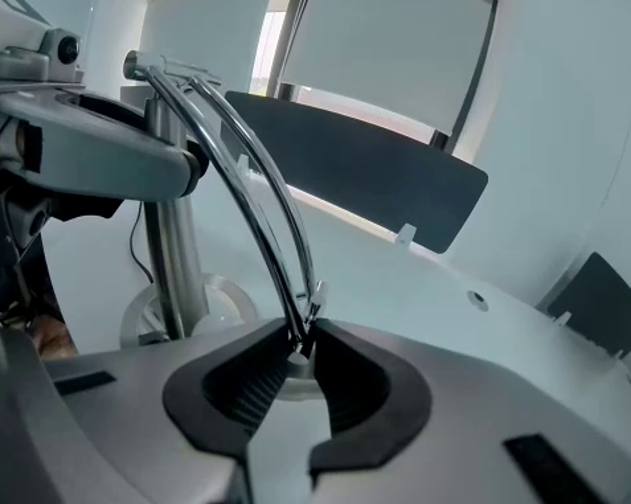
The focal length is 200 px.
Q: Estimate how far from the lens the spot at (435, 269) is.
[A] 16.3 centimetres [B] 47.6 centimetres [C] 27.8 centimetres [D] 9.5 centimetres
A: [B]
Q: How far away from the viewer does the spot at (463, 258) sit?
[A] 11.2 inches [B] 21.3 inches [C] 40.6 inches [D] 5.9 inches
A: [B]
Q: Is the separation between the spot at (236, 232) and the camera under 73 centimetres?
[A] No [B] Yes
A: [B]
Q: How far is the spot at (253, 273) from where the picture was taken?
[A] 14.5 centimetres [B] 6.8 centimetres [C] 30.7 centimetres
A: [C]
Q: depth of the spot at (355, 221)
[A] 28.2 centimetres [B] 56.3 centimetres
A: [B]
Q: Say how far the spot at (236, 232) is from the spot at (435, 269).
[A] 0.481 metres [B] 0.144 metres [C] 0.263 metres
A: [A]
